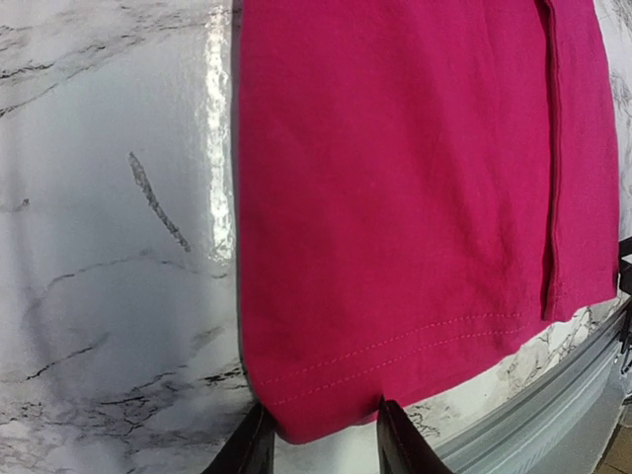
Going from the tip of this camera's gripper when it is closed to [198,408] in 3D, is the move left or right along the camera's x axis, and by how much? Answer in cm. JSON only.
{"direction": "left", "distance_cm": 3.7}

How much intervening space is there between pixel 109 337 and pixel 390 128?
96 mm

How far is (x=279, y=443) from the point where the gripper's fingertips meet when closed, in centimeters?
2.2

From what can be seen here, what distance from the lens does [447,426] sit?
136 millimetres

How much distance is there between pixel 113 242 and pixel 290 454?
90mm

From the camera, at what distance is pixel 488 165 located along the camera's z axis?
0.11 metres

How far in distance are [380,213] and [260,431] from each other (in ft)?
0.22

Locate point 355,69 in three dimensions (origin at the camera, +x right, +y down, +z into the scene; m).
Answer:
(0.009, -0.048, 0.083)

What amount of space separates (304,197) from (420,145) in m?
0.04

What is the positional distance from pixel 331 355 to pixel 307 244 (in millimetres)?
34

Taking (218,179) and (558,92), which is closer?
(218,179)

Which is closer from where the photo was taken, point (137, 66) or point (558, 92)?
point (137, 66)

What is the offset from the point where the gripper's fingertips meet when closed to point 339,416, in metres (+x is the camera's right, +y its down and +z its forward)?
(0.005, 0.004, 0.008)

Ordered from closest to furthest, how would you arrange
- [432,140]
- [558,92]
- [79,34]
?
1. [79,34]
2. [432,140]
3. [558,92]

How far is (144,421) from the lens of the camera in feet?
0.26

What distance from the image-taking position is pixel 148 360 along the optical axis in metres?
0.08

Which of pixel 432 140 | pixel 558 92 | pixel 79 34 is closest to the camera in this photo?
pixel 79 34

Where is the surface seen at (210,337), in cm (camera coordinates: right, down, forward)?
(-3.0, 2.5, 8.5)

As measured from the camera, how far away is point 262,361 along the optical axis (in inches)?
3.53

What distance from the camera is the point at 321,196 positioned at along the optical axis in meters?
0.09

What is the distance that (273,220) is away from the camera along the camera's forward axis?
0.08 m

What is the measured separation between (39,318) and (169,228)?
45 millimetres

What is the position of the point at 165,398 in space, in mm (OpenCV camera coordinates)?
(-45, 44, 81)

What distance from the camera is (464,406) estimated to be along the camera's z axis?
0.14 metres

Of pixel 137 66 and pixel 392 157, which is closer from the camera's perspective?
pixel 137 66

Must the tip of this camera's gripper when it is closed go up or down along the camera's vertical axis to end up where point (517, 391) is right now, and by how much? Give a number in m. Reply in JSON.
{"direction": "down", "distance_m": 0.035}

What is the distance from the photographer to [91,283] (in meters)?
0.07
